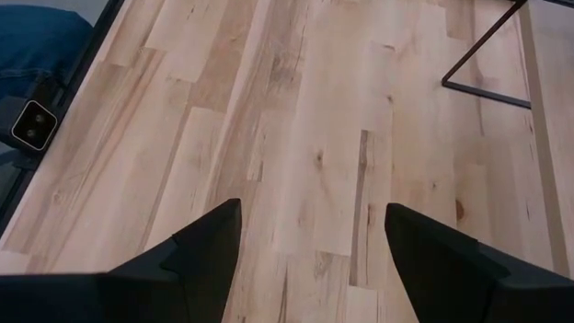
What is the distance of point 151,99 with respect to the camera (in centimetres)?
37.9

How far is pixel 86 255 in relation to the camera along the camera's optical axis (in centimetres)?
30.6

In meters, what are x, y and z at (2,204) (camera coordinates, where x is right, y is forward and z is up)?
(-0.302, 0.313, -0.046)

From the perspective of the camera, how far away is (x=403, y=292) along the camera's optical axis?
0.332 m

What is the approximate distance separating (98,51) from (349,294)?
0.438 meters

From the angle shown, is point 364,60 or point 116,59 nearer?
point 116,59

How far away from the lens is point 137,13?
1.396 feet

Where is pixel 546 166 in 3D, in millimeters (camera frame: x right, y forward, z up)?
(216, 245, -4)

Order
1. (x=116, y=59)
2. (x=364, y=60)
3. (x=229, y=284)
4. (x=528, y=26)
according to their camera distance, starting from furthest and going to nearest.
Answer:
(x=364, y=60)
(x=116, y=59)
(x=528, y=26)
(x=229, y=284)

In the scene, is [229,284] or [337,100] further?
[337,100]

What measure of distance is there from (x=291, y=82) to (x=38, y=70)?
307 mm

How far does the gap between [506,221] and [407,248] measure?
15.10 inches

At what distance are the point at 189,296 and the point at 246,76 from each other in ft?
1.239

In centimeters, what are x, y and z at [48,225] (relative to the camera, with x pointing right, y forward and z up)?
(-25.3, 31.2, -6.8)

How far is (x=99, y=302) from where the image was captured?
0.120 ft

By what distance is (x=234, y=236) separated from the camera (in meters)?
0.093

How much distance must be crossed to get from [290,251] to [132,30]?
0.367 m

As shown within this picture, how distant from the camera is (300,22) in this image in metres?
0.458

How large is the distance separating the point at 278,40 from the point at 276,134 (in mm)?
154

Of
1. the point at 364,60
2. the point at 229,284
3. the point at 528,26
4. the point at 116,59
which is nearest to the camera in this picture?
the point at 229,284

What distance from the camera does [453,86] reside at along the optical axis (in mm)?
447

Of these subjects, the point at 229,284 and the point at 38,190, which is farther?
the point at 38,190

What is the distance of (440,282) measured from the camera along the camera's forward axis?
75mm
